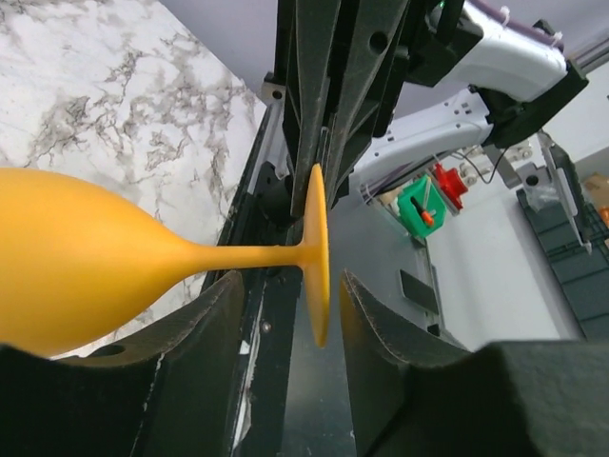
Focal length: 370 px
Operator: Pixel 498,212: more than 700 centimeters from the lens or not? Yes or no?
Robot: no
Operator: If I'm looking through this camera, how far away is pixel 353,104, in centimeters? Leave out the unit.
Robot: 16.2
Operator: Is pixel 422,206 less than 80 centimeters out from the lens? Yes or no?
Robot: no
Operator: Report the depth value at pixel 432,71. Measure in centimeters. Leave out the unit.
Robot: 28.7
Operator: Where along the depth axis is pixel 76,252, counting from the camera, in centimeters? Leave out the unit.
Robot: 12.1
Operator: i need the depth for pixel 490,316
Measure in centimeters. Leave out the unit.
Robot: 233.2
